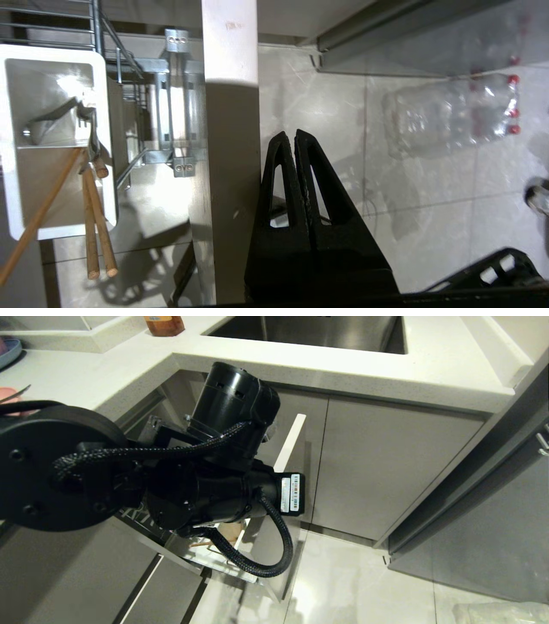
- In this picture, how far from the camera is the glossy grey floor tiles seen at (429, 205)?
- 46.7 inches or so.
- From this vantage point, how far off is the surface at (440, 57)?
- 30.0 inches, roughly.
- Please report the distance between the lens and the surface at (533, 173).
- Approximately 51.6 inches.
- Depth reading at the surface at (388, 104)?
- Its depth is about 44.0 inches.
